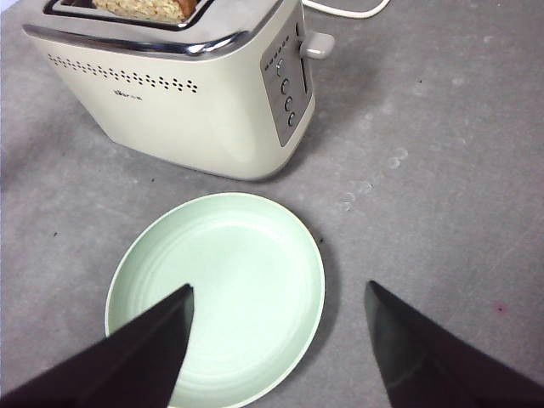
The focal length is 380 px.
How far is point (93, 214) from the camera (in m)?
0.446
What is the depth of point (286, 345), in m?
0.325
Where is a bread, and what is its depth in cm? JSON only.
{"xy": [146, 13], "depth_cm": 31.9}
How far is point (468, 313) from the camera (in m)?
0.321
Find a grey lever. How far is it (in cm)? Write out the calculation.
Position in the image: (318, 44)
Endpoints: (302, 43), (332, 49)
Size in the image = sqrt((332 - 302)^2 + (49 - 43)^2) = 31 px
Real size: about 2.8 cm
Depth = focal length * real size / size in the image = 380 * 2.8 / 31 = 34.3 cm
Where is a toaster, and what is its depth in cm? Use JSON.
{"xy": [206, 93], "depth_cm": 30.9}
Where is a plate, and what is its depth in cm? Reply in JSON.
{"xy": [248, 257], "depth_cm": 38.0}
